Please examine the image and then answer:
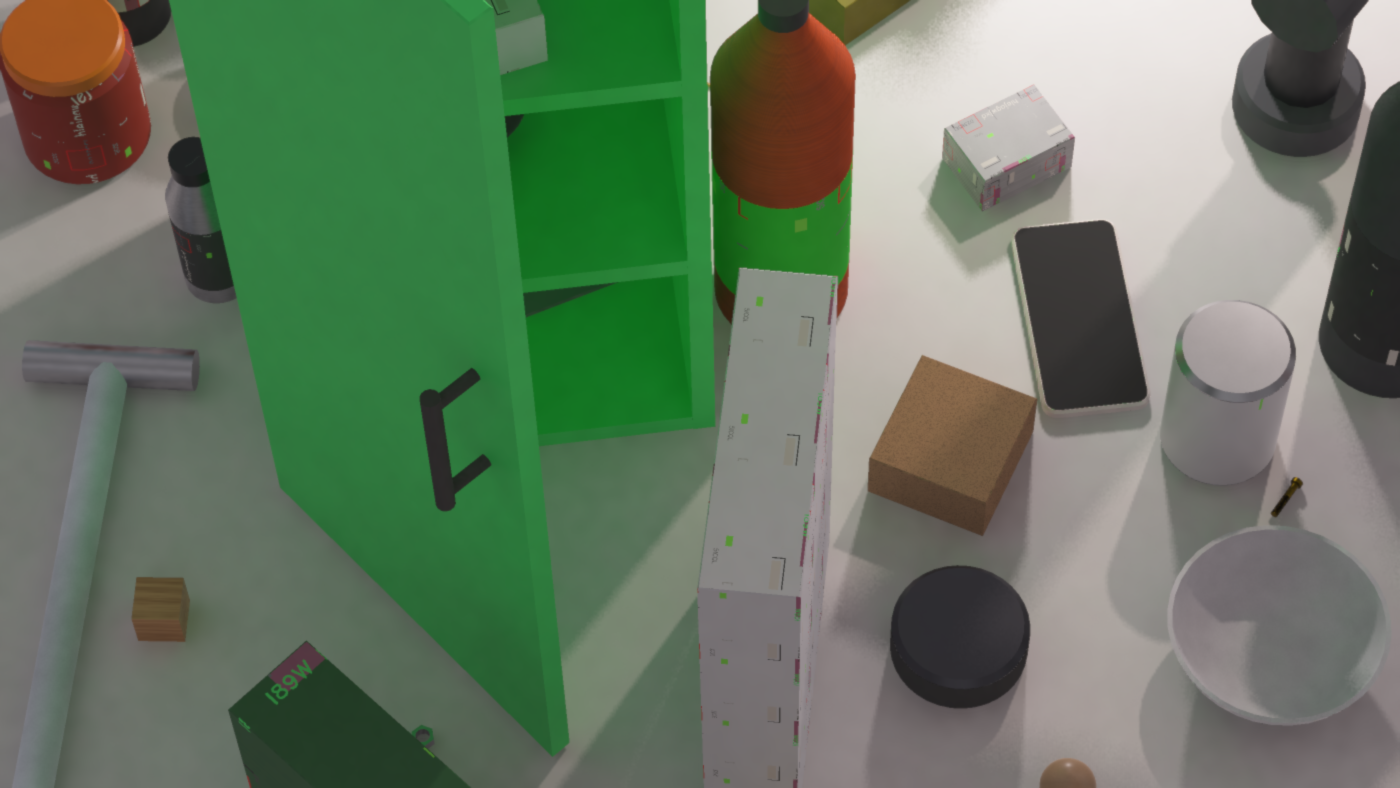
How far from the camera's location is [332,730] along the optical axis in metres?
2.059

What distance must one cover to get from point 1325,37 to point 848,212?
32.6cm

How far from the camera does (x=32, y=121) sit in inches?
94.34

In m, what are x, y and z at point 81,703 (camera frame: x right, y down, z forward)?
(-0.380, 0.190, 2.253)

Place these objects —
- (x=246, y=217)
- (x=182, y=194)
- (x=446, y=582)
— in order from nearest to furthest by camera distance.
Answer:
(x=246, y=217) < (x=446, y=582) < (x=182, y=194)

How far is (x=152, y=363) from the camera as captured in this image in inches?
92.50

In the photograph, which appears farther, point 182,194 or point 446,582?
point 182,194

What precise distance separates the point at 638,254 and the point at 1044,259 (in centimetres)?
34.1

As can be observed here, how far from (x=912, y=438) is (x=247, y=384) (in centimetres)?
43.4

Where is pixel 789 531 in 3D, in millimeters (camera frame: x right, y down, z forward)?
(48, 73, 1958)

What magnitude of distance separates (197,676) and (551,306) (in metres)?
0.336

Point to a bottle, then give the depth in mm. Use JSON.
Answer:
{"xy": [197, 224], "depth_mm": 2324}

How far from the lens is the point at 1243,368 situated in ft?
7.337

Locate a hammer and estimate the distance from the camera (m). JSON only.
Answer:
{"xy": [82, 519], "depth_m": 2.291}

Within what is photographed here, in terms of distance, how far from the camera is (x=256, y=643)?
2.273 m

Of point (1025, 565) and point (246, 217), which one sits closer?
point (246, 217)

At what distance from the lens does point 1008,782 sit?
2216 mm

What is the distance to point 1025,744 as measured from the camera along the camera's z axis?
222.9cm

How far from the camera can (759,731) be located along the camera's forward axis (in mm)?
2079
